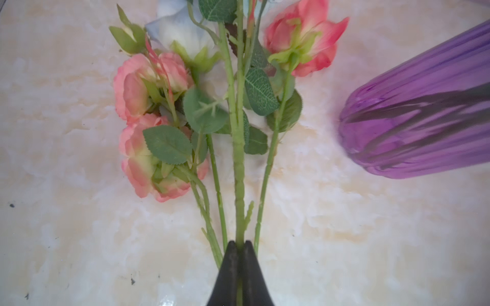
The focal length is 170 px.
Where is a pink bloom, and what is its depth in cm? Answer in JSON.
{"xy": [312, 41], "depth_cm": 18.3}
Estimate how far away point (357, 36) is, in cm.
23.8
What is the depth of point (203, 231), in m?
0.18
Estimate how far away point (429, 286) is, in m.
0.19
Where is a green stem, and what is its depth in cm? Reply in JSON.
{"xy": [217, 177], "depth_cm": 18.7}
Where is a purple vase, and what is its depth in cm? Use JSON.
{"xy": [414, 129], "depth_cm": 13.3}
